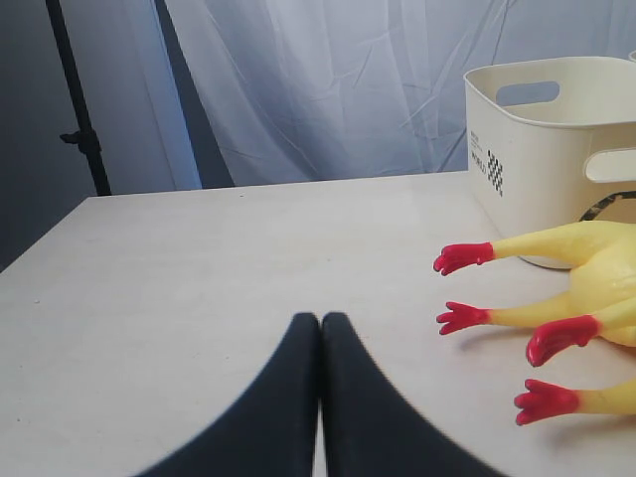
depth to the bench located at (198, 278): 0.508 meters
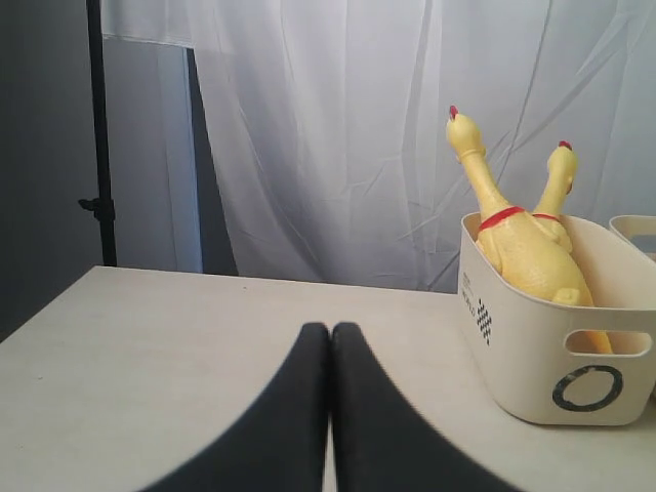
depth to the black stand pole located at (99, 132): 0.804 meters
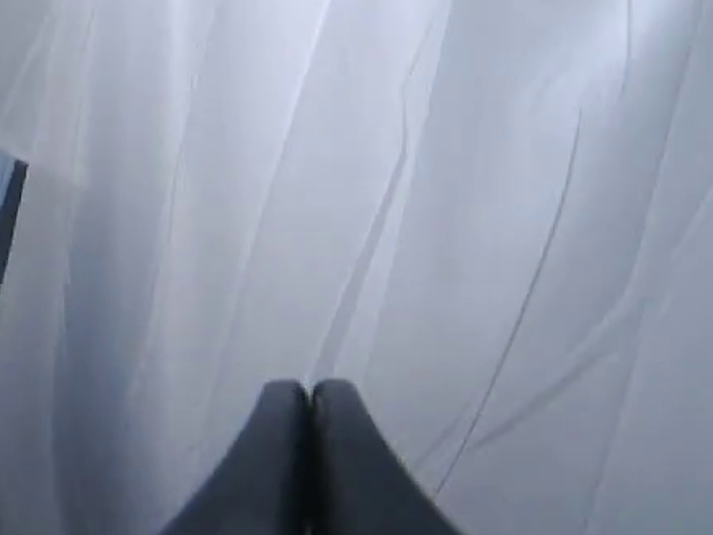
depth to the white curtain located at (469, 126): 0.834 meters
